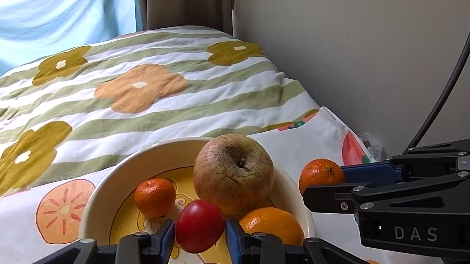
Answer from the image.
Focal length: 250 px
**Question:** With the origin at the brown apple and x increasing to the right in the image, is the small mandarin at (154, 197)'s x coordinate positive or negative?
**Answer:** negative

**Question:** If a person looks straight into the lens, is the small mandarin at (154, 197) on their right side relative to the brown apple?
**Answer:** yes

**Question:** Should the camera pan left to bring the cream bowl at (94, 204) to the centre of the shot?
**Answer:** yes

